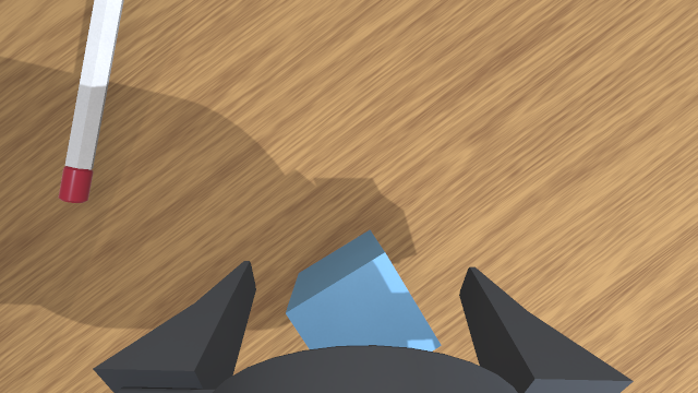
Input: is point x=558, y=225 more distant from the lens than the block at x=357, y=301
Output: Yes
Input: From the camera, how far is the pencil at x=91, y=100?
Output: 11.7 cm
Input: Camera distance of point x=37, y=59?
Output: 12.2 cm
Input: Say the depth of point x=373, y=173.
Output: 13.4 cm
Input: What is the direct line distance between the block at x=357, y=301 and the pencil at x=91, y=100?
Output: 13.0 cm
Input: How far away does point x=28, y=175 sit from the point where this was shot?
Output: 12.6 cm
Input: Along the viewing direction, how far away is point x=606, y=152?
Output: 14.0 cm
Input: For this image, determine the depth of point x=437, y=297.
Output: 14.1 cm
